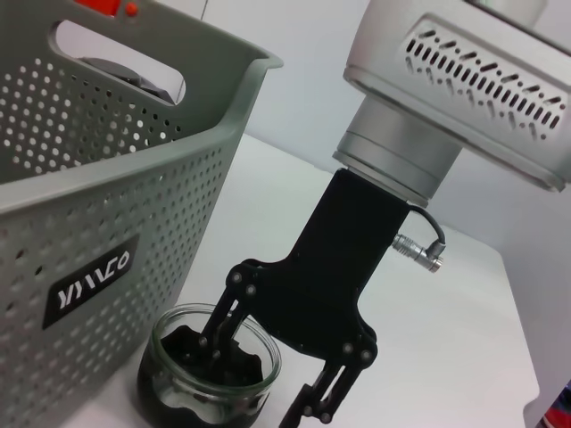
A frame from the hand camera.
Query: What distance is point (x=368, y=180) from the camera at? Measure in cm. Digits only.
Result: 25.0
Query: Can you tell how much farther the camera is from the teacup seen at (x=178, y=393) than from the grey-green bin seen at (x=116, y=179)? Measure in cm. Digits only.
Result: 9.3
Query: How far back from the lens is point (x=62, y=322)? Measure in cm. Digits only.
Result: 21.5
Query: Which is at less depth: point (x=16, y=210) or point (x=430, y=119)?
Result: point (x=16, y=210)
